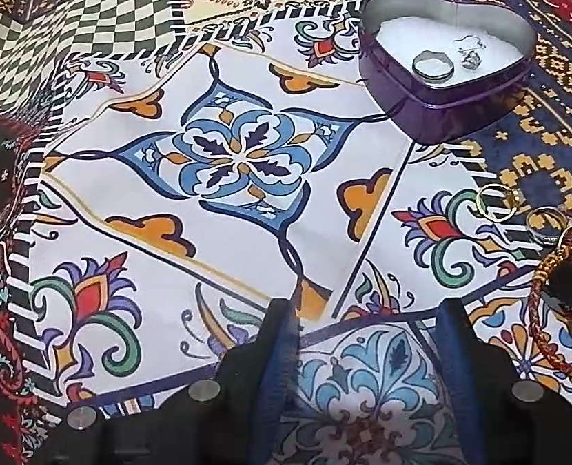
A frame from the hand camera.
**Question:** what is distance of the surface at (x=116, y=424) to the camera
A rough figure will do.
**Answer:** 77 mm

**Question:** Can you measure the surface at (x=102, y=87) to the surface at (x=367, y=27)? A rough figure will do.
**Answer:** 148 mm

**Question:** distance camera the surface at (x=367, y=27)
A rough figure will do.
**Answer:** 211 mm

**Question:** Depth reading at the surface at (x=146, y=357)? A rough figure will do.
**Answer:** 125 mm

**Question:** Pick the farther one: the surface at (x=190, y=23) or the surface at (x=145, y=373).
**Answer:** the surface at (x=190, y=23)

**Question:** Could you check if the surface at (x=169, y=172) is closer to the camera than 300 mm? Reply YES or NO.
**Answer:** YES

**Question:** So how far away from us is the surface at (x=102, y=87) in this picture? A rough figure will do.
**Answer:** 202 mm

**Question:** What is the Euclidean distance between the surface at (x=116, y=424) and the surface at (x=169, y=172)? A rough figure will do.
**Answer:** 123 mm

